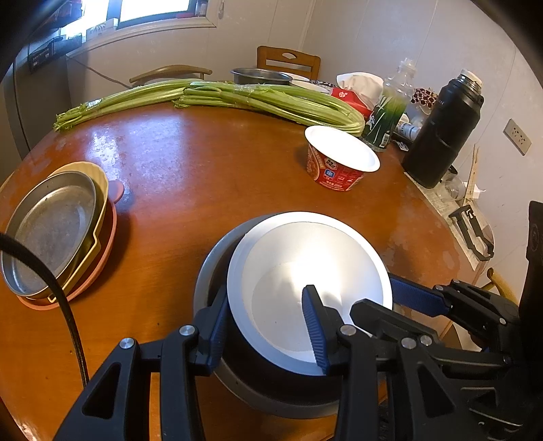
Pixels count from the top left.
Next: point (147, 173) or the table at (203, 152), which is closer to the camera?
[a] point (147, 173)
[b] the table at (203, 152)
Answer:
a
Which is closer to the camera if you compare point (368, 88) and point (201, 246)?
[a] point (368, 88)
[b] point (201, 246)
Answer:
b
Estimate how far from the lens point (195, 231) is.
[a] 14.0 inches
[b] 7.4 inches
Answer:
b
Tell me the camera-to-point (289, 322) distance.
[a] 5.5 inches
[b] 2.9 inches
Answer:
a
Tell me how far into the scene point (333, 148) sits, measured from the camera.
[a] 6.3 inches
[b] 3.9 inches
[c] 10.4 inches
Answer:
c
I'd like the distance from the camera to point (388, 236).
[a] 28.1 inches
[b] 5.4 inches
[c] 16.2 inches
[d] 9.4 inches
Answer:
d
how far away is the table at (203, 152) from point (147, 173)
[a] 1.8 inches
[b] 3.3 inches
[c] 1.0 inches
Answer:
b
